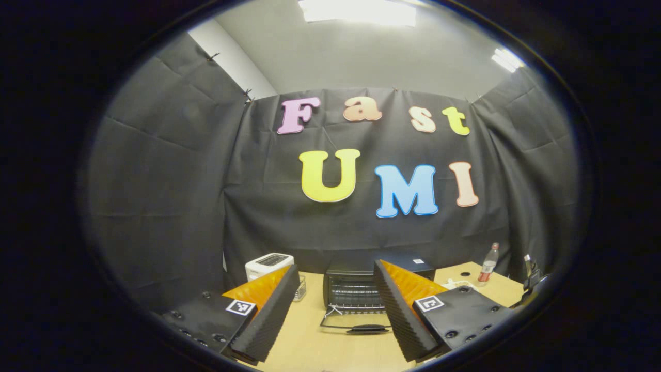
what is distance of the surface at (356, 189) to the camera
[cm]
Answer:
89.0 centimetres
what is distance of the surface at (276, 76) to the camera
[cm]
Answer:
200.5 centimetres
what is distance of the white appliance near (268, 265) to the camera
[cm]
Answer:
54.6 centimetres
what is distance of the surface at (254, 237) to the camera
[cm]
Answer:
88.0 centimetres
